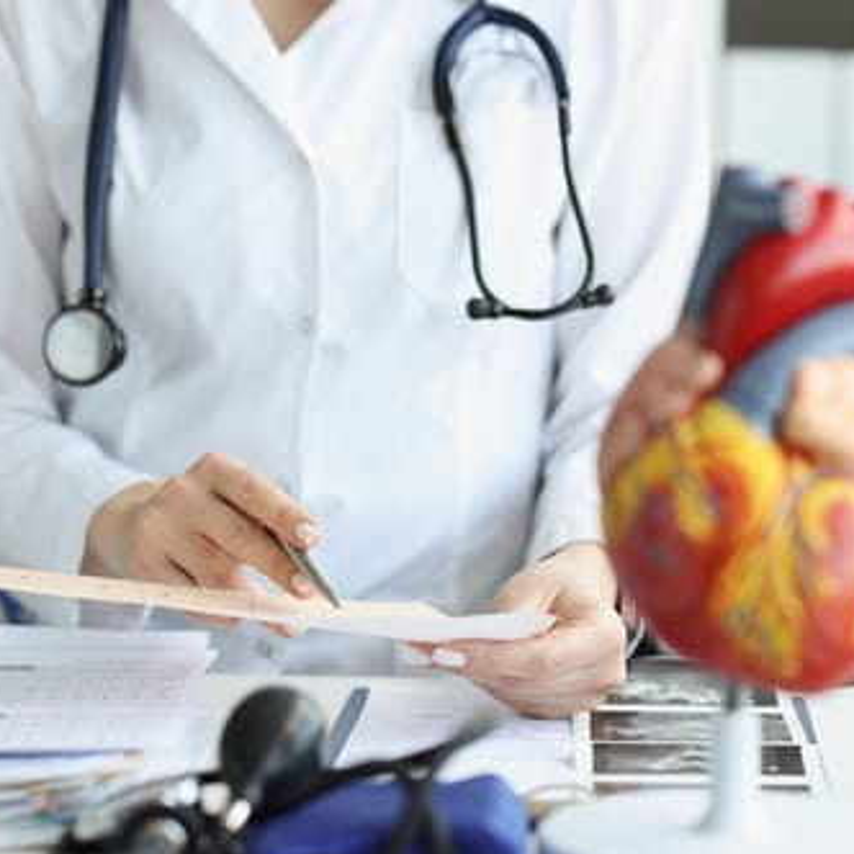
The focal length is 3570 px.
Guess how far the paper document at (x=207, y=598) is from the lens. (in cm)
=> ~138cm
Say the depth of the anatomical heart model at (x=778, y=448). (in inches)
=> ~45in
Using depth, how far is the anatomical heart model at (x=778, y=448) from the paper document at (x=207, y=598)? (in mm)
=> ~325mm
